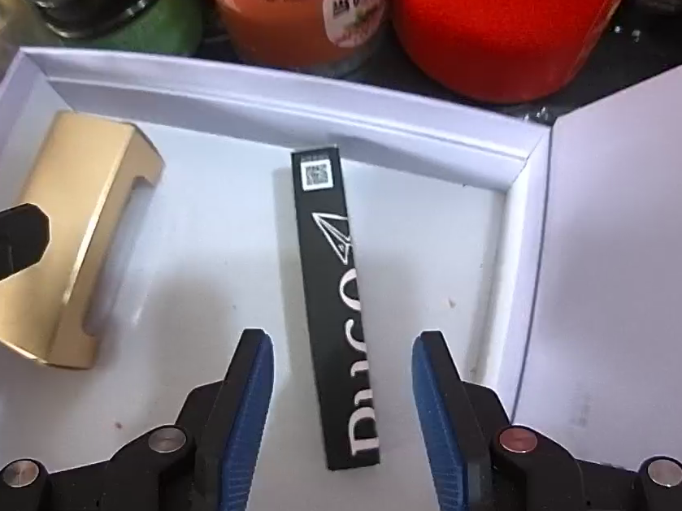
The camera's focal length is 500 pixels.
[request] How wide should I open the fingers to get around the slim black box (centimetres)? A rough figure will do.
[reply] approx. 2 cm
